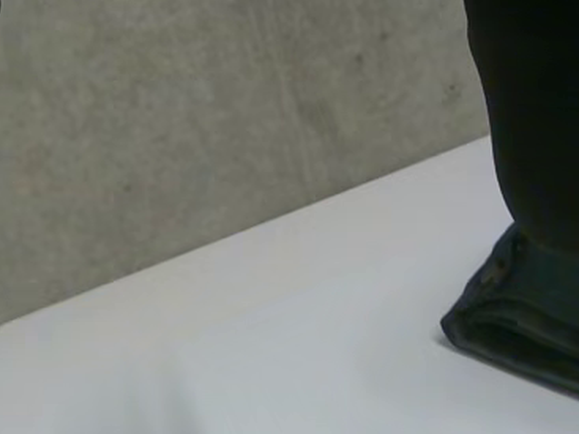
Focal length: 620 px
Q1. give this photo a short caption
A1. dark object at the edge of a white surface

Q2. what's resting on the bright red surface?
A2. the surface is white, with something dark on it

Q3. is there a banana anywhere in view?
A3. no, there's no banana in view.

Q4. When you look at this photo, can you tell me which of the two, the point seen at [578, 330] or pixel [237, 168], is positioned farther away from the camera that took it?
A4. Pixel [237, 168]

